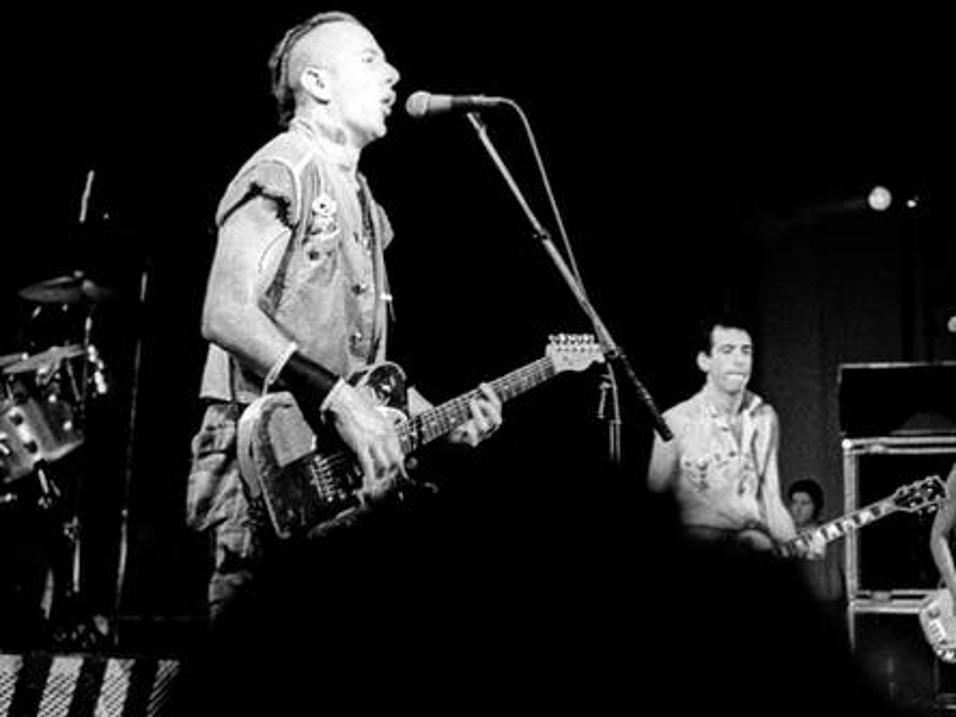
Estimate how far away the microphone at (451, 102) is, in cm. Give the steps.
Edge pixels: (406, 112), (506, 98)
Physical span parallel to the image plane ≈ 28.1 cm
Span in pixels = √((506 − 406)² + (112 − 98)²) = 101 px
Focal length ≈ 1430 px
Distance from the camera = focal length × physical span / span in pixels = 1430 × 28.1 / 101 = 397.9 cm
